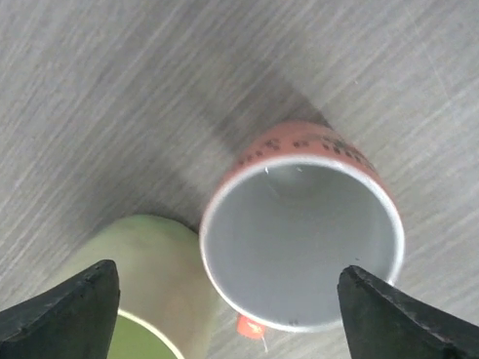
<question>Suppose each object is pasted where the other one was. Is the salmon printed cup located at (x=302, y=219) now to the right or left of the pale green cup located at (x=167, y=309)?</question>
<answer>left</answer>
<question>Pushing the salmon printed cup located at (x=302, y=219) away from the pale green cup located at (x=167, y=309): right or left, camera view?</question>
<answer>right</answer>
